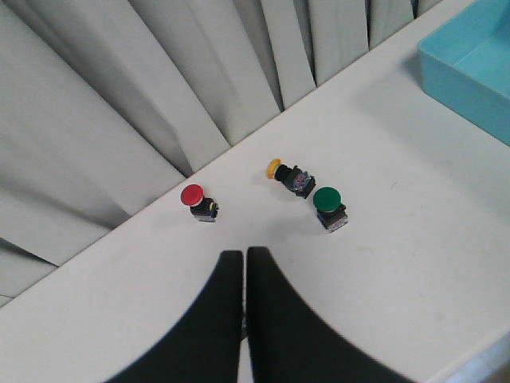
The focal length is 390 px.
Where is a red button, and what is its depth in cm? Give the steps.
Pixel: (192, 195)
Opposite edges: (181, 195), (203, 195)
Apparent span = 203 - 181 = 22 px
Physical span: about 3.7 cm
Distance from the camera = focal length * physical span / apparent span = 390 * 3.7 / 22 = 65.6 cm
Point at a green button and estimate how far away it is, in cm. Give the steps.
Pixel: (327, 197)
Opposite edges: (313, 199), (340, 199)
Apparent span = 340 - 313 = 27 px
Physical span: about 3.7 cm
Distance from the camera = focal length * physical span / apparent span = 390 * 3.7 / 27 = 53.4 cm
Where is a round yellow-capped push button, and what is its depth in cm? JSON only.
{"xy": [273, 165], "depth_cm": 65.7}
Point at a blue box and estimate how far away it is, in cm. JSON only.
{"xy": [464, 56], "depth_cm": 67.4}
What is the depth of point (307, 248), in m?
0.599
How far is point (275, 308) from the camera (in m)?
0.081
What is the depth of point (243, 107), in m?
0.689
